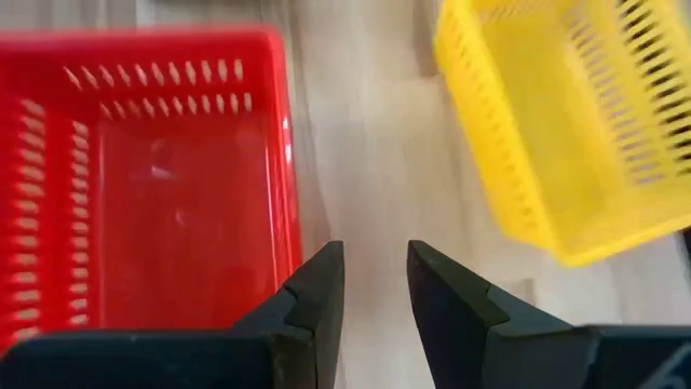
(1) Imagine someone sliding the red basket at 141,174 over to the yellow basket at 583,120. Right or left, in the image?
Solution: Right
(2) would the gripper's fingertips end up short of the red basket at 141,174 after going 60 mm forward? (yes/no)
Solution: Yes
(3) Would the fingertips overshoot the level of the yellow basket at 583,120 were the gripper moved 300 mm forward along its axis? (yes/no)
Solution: Yes
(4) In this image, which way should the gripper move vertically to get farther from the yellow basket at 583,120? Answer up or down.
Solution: Down
